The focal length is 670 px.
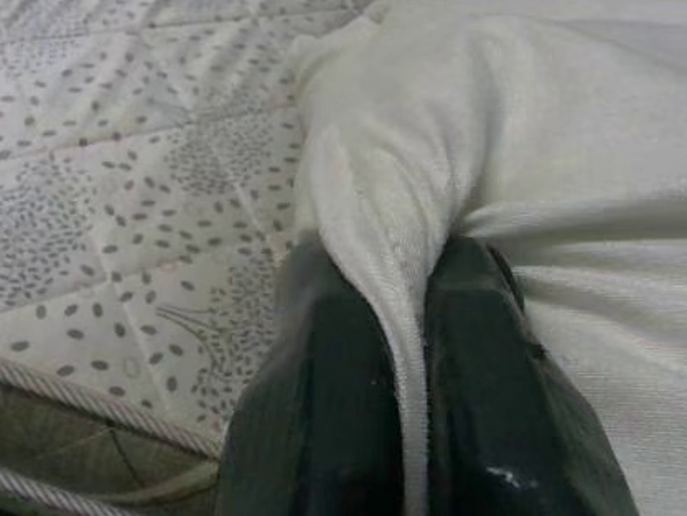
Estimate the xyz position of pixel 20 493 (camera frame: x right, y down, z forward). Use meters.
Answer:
(-0.188, 0.137, 0.392)

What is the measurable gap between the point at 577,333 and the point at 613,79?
5.1 centimetres

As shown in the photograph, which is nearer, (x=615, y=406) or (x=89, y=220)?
(x=615, y=406)

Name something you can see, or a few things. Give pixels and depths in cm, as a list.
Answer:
- white cloth (383, 228): 7.8 cm

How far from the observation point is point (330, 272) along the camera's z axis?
0.246 ft

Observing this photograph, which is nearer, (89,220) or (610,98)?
(610,98)

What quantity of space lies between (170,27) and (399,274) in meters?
0.49

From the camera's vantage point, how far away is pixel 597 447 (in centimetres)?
6.2

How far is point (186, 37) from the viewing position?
510mm

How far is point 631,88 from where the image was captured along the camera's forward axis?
0.12m

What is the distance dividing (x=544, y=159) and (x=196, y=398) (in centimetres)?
31.2

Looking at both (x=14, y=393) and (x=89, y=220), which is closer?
(x=14, y=393)

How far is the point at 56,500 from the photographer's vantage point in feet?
1.28

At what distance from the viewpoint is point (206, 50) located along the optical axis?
0.51m

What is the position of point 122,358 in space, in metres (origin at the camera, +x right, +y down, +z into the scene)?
(-0.124, 0.056, 0.375)

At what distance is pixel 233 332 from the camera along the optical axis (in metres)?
0.40

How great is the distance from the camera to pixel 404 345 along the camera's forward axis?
0.07m

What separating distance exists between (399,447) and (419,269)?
0.02m
